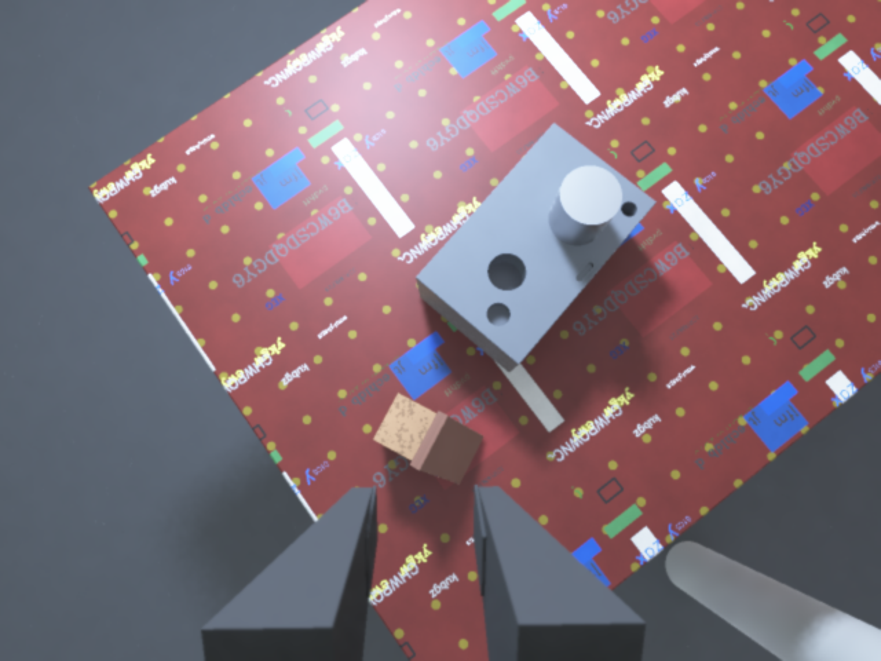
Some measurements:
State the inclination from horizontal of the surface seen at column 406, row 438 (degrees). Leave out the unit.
0
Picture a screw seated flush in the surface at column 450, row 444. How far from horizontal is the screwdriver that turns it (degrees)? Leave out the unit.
28
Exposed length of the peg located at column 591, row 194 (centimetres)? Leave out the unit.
5.1
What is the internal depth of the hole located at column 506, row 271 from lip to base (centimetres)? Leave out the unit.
2.7
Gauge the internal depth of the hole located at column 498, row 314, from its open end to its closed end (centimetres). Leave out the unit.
1.1
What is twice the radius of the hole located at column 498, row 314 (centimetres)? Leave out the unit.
1.9
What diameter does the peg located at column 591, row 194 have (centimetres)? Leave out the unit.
4.6
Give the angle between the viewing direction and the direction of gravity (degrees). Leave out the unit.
9
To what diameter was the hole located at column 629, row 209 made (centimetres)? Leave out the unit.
1.4
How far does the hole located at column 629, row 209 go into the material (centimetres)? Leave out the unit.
1.9
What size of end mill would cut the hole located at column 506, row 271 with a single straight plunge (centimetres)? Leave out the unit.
3.2
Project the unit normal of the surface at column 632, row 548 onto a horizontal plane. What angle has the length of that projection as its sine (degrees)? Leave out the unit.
0
